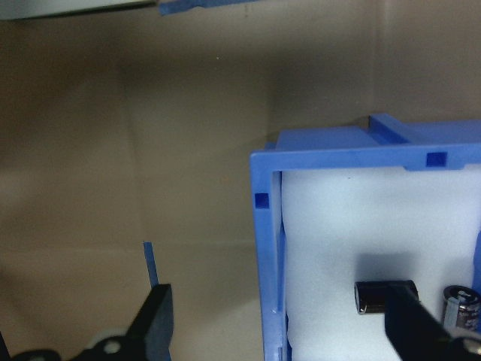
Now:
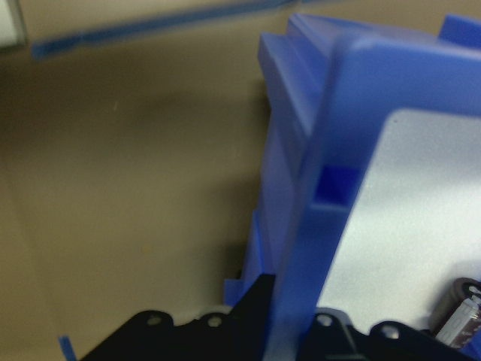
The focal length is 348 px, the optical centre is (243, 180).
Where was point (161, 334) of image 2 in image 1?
on the gripper
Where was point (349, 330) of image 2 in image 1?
on the gripper
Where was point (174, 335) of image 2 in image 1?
on the gripper
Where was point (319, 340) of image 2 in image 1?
on the gripper
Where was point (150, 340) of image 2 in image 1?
on the gripper
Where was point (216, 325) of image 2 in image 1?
on the gripper
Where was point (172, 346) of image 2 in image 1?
on the gripper
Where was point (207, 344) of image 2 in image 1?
on the gripper
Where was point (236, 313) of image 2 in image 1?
on the gripper
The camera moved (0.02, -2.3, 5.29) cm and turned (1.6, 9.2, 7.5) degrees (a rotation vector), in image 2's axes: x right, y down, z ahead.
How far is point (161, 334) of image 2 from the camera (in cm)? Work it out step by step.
Same point in image 1: it moves with the camera, so can't triangulate
Depth by eye ≈ 10.4 cm
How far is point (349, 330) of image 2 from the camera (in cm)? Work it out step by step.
Same point in image 1: it moves with the camera, so can't triangulate
Depth by eye ≈ 10.5 cm
